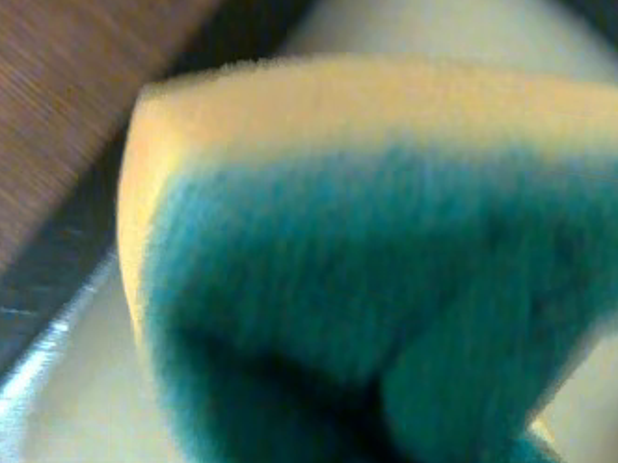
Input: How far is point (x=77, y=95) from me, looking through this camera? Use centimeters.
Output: The estimated depth of point (x=77, y=95) from the camera is 18.5 centimeters.
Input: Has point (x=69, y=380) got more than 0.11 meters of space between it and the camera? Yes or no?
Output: yes
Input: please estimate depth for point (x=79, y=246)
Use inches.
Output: Point (x=79, y=246) lies at roughly 6.3 inches from the camera.
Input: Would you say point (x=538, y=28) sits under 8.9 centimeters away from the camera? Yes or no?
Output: no
